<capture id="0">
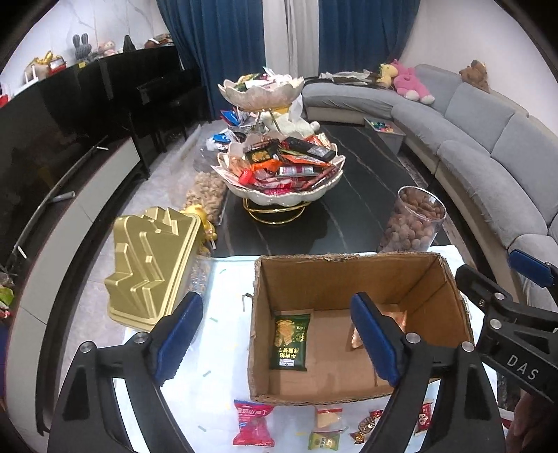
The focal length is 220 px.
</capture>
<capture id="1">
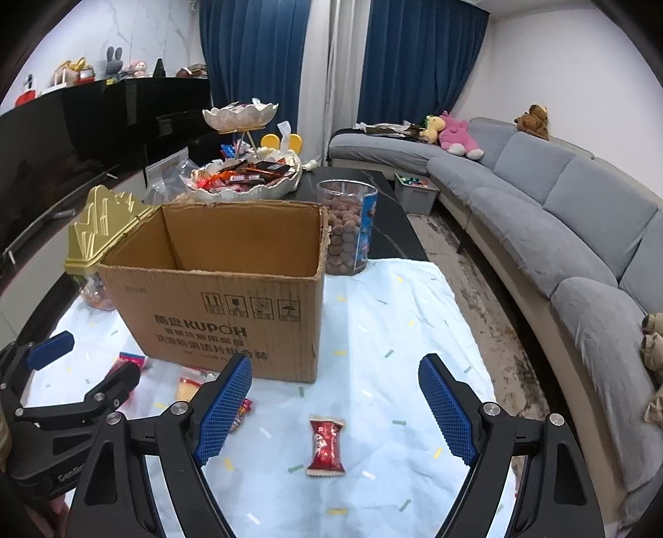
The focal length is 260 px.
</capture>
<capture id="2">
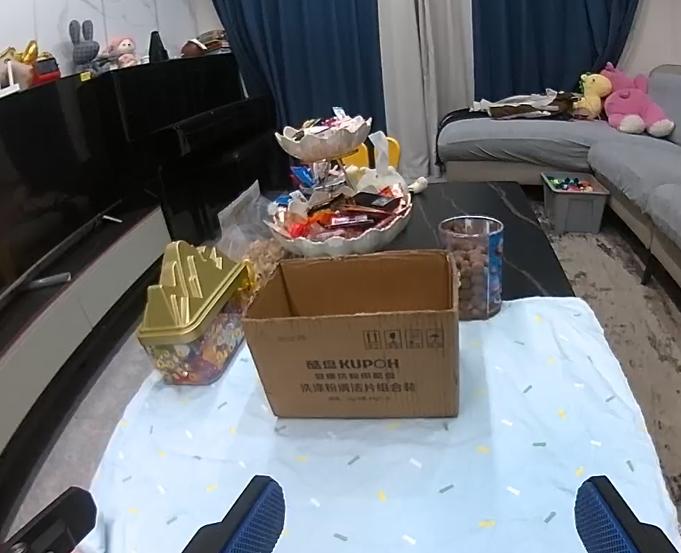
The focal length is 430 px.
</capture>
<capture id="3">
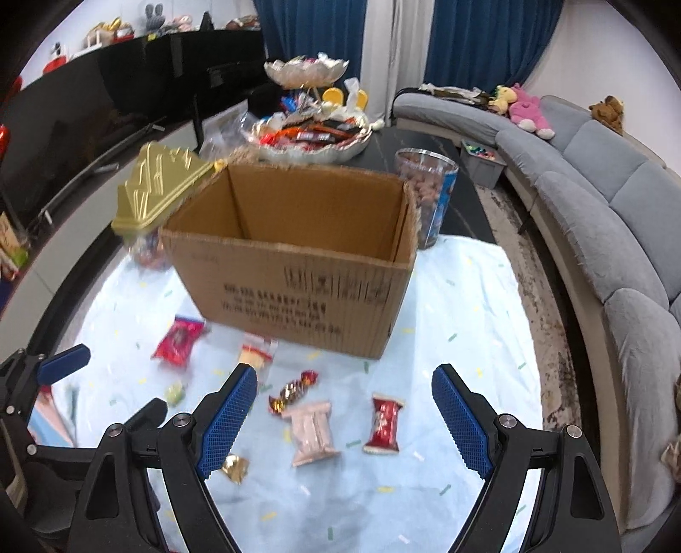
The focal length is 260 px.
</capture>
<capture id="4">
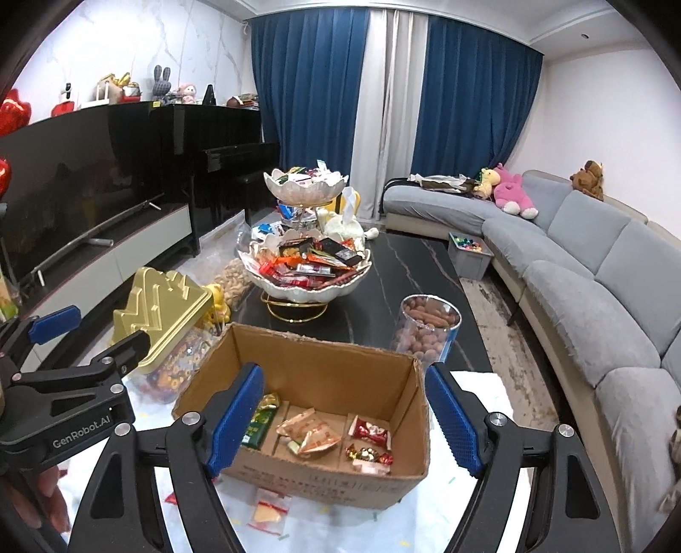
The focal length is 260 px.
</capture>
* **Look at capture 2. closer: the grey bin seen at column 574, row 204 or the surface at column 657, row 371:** The surface at column 657, row 371
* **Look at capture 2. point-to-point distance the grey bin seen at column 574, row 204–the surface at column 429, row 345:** 161.7 cm
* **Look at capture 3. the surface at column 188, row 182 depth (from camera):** 36.1 cm
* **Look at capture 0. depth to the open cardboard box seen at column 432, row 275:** 22.8 cm
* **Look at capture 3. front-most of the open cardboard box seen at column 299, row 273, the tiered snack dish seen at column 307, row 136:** The open cardboard box
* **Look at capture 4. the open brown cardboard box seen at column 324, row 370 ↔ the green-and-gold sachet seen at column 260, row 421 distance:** 12.4 cm
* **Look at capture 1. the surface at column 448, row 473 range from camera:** 19.1 cm
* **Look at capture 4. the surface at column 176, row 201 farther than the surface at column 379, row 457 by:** 120.8 cm
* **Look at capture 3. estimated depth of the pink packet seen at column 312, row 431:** 21.9 cm
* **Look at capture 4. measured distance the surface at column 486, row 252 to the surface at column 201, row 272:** 162.5 cm
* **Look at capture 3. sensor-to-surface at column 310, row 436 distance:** 21.6 cm
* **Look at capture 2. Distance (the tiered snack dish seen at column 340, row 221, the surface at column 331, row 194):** 20.0 cm
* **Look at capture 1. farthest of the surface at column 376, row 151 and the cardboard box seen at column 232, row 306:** The surface at column 376, row 151
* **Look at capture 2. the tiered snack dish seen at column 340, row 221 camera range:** 78.9 cm
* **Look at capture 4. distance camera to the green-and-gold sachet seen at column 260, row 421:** 32.2 cm
